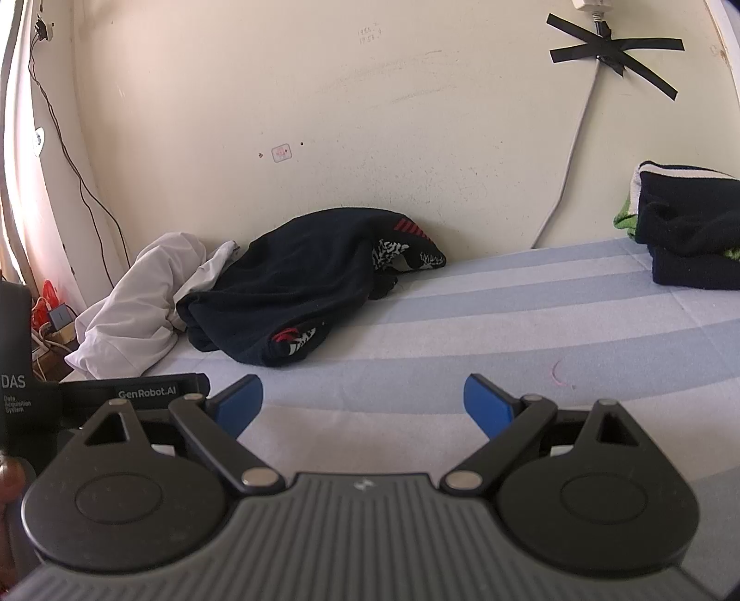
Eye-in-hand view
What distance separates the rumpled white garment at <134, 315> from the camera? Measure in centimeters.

30.5

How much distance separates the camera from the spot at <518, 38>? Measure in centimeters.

24.9

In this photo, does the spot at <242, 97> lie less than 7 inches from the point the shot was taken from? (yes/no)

no

